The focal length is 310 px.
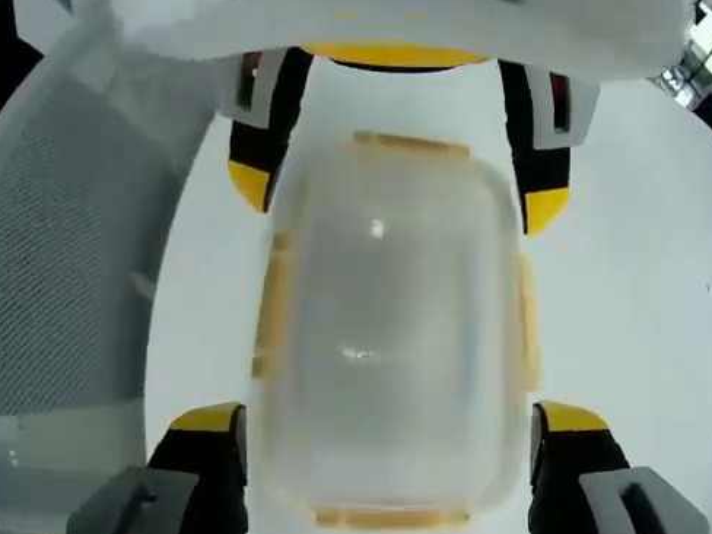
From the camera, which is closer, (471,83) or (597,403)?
(597,403)

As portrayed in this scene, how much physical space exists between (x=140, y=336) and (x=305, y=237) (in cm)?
16.3

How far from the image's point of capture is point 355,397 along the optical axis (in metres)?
0.17

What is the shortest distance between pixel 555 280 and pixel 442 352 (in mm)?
105

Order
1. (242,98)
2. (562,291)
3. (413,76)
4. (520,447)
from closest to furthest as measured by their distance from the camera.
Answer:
(242,98) → (520,447) → (562,291) → (413,76)

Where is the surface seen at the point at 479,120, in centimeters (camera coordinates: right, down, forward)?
(11.3, -13.8, 25.0)

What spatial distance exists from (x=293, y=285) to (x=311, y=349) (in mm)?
43

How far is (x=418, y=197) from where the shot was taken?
0.22 meters

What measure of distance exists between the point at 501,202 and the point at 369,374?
16.2cm

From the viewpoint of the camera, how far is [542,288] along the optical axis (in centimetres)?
19.6

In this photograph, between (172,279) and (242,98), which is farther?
(172,279)

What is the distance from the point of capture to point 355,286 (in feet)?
0.65

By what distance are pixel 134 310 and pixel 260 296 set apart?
120mm

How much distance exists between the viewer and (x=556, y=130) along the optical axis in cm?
7.5

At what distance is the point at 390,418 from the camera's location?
0.560 ft

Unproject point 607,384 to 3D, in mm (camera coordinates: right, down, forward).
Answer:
(194, 95, 169)

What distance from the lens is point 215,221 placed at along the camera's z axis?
0.21 m

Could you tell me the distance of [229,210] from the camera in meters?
0.22

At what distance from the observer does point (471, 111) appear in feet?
0.83

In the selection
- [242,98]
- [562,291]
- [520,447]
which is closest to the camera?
[242,98]

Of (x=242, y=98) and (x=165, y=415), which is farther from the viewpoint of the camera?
(x=165, y=415)

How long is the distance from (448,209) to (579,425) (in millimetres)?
174

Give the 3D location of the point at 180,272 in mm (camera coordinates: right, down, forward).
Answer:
(-129, 4, 200)
